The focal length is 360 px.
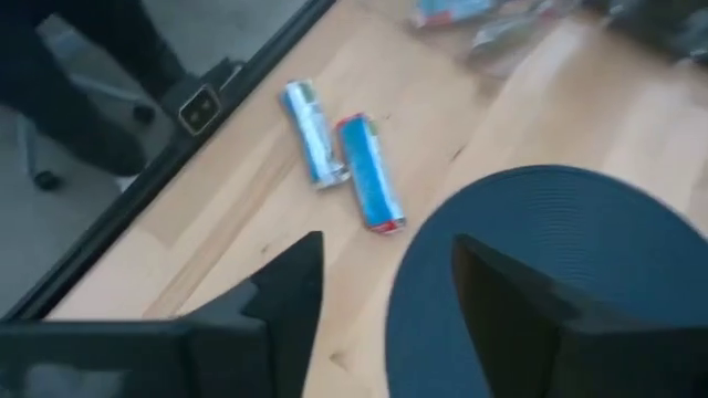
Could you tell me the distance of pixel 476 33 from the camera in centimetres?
43.2

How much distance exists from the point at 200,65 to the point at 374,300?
128.6 centimetres

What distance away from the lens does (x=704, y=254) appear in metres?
0.372

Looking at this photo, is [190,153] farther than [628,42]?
No

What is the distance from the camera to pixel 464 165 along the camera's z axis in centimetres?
39.5

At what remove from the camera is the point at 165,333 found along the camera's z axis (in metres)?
0.034

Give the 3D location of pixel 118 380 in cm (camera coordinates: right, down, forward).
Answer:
(-2.3, 1.8, 3.5)

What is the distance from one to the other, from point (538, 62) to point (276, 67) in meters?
0.325

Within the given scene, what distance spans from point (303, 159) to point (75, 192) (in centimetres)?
105.0

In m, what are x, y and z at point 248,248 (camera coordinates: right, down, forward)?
(-0.105, 0.050, 0.354)

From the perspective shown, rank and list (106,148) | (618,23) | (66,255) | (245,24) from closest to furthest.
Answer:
(66,255), (618,23), (106,148), (245,24)

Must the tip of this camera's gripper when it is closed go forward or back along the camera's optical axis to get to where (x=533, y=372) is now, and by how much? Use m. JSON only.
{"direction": "back", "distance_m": 0.043}

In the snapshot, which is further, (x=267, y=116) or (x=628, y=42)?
(x=628, y=42)

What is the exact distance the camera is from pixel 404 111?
1.350ft

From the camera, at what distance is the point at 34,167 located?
1051 millimetres

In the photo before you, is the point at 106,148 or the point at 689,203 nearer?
the point at 689,203

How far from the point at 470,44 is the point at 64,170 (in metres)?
1.233

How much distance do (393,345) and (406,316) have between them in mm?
29

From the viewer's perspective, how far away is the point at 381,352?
332 mm

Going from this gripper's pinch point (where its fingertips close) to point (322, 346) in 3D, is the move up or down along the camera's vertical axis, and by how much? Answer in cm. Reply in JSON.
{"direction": "down", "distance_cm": 11.9}

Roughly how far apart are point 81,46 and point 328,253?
4.377 ft

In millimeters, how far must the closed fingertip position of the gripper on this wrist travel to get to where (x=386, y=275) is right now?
252

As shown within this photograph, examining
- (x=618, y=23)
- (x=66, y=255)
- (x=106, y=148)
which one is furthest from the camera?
(x=106, y=148)

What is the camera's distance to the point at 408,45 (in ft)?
1.446

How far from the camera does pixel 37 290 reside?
1.063 feet

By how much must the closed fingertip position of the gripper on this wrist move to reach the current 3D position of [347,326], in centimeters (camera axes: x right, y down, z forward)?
(-1.6, 10.3, 22.8)

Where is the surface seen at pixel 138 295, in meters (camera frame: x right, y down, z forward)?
(-0.204, 0.093, 0.335)
